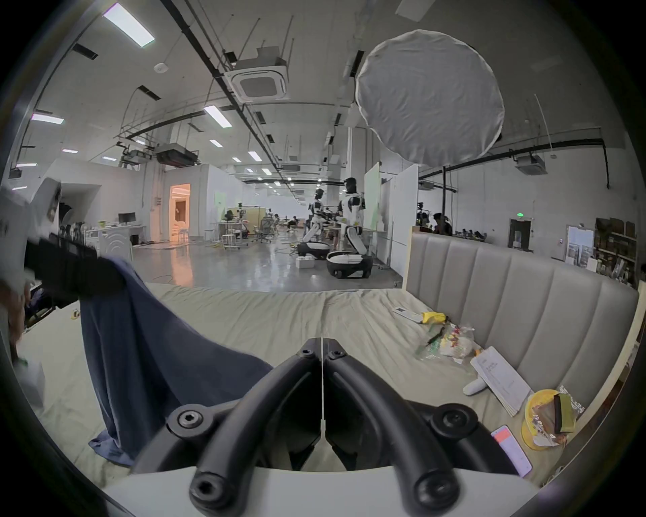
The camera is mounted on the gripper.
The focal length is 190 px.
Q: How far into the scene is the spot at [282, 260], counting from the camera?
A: 162.5 inches
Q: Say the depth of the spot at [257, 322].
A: 26.6 inches
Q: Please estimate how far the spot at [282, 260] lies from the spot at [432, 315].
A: 146.0 inches
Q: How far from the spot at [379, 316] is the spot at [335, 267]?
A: 83.0 inches
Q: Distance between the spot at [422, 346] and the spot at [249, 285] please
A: 97.9 inches
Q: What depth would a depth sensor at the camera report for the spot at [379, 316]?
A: 29.8 inches
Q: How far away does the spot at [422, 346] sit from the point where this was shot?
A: 21.1 inches
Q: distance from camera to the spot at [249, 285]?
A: 102.3 inches
